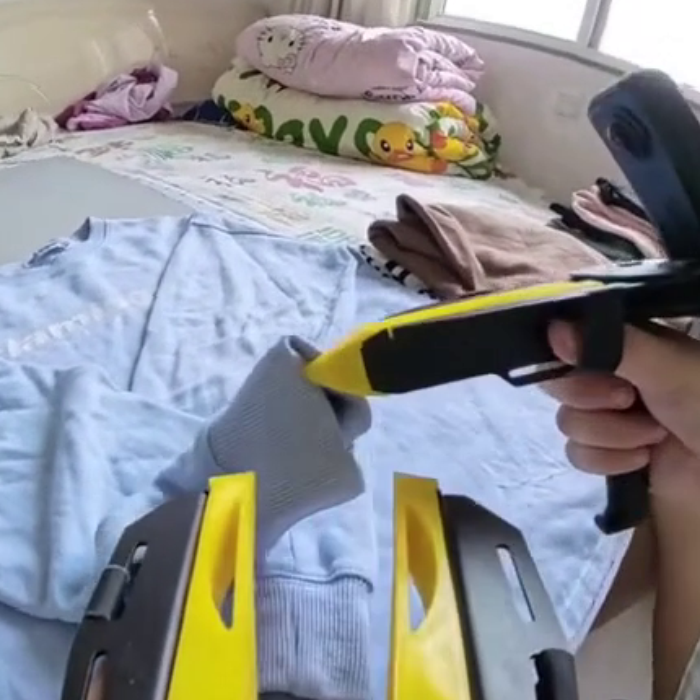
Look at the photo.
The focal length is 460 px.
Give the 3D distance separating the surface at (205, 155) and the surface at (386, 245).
I get 90.3 cm.
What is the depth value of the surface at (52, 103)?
The depth is 164.4 cm.
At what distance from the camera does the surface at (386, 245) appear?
Depth: 64.2 cm.
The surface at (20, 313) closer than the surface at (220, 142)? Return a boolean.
True
